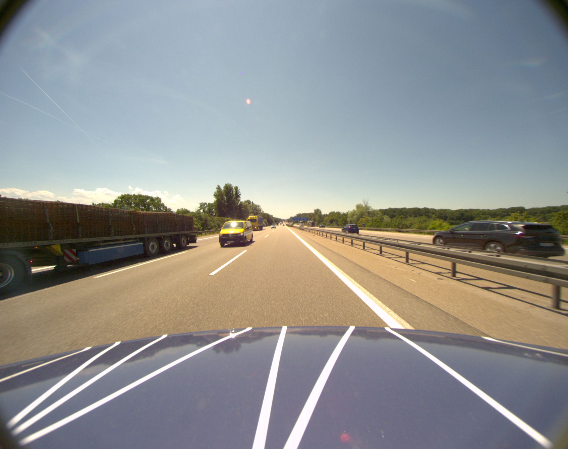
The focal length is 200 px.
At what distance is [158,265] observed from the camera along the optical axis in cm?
884

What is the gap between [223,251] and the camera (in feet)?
42.4

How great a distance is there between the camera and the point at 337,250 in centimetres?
1156

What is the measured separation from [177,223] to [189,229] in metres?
1.77

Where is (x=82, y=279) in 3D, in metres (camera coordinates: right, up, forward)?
(-6.93, -1.80, 6.84)

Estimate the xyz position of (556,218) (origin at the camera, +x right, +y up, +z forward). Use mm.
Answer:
(27386, 802, 20117)

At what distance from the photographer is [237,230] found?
48.8ft

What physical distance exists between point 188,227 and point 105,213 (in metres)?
6.84

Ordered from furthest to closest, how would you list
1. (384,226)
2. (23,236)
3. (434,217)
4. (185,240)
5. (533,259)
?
(384,226) > (434,217) > (185,240) > (533,259) > (23,236)

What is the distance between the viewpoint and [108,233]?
26.5 ft

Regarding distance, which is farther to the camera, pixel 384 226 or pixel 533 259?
pixel 384 226

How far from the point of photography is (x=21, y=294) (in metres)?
5.22

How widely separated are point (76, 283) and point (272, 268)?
6.25 m

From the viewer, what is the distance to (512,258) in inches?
288

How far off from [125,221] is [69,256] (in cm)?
265

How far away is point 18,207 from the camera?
5304mm

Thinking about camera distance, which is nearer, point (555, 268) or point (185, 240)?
point (555, 268)

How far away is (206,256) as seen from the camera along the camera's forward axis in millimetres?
10829

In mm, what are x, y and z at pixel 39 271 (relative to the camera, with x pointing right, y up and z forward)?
(-6942, -1273, 5646)

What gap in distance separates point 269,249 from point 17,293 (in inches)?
382

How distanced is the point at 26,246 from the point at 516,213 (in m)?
40.9

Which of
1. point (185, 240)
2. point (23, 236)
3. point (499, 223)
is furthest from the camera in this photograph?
point (499, 223)

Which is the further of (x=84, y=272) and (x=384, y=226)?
(x=384, y=226)
